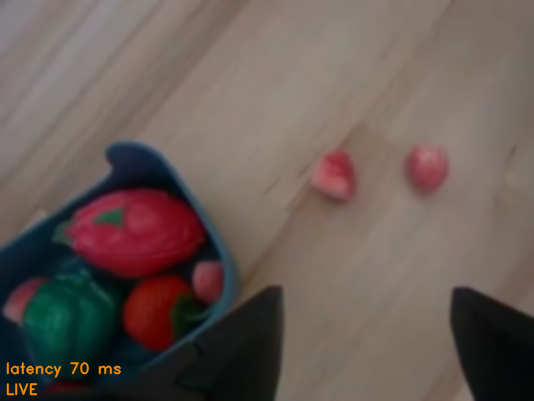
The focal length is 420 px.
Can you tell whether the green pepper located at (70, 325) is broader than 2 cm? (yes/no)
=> Yes.
